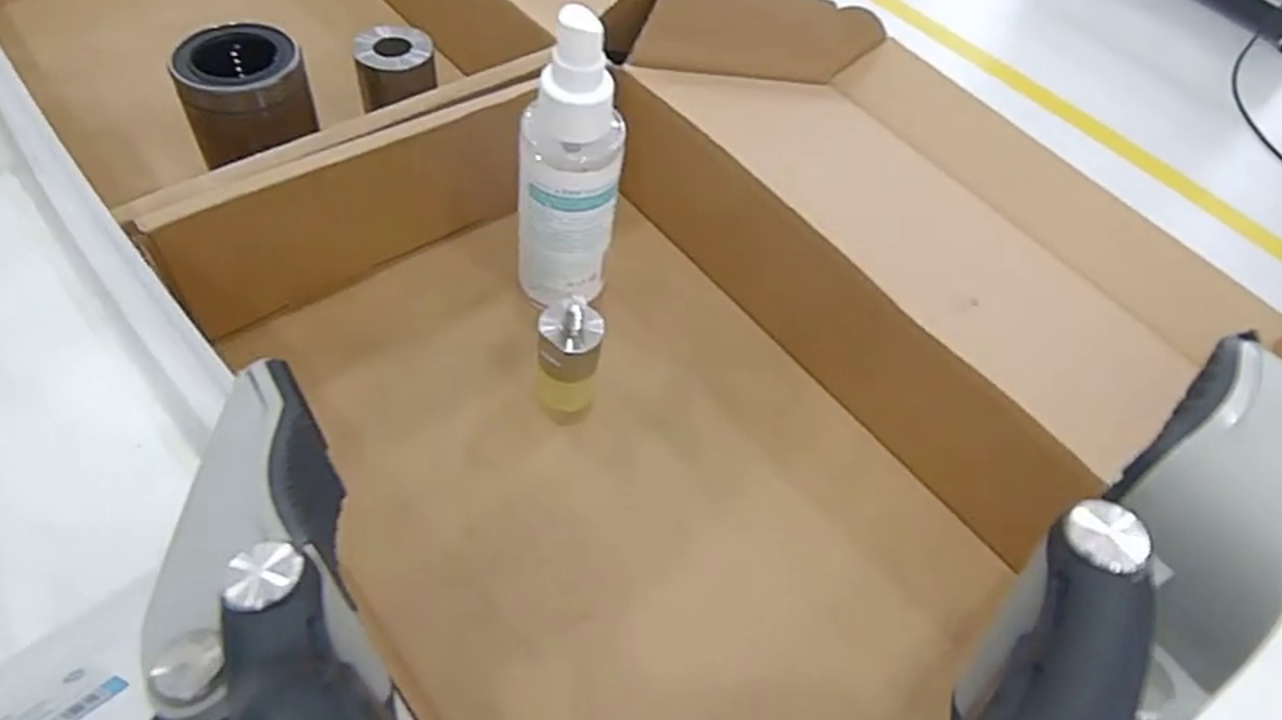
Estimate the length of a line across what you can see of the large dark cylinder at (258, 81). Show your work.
Actual size: about 5.1 cm
Opposite edges: (184, 108), (304, 65)
Size in the image = sqrt((304 - 184)^2 + (108 - 65)^2) = 127 px
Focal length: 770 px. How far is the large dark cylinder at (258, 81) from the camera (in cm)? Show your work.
Distance = focal length * actual size / size in the image = 770 * 5.1 / 127 = 30.9 cm
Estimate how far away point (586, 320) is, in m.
0.295
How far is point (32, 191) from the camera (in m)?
0.340
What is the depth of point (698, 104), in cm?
37.5
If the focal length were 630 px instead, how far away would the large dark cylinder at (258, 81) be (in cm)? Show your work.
Distance = focal length * actual size / size in the image = 630 * 5.1 / 127 = 25.3 cm
